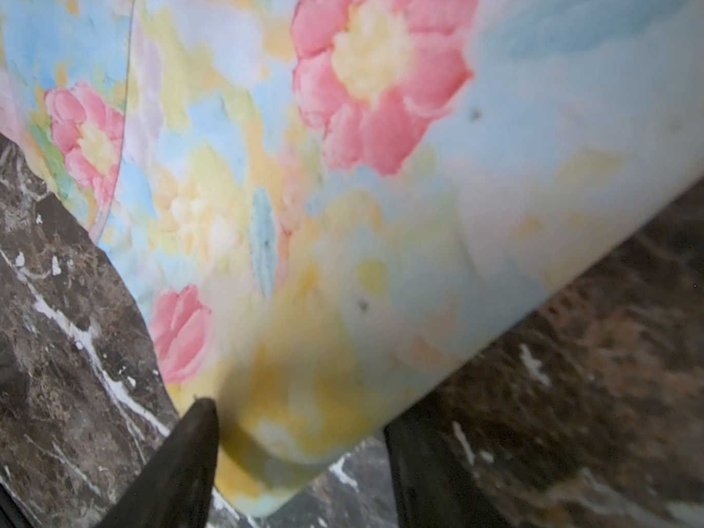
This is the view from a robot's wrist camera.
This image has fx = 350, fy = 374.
Gripper pointing at the cloth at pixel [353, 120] with under 2 inches of offset from its axis? Yes or no? -> No.
Along the direction of approach, how far does the cloth lie ahead of the tips? -> ~0.7 inches.
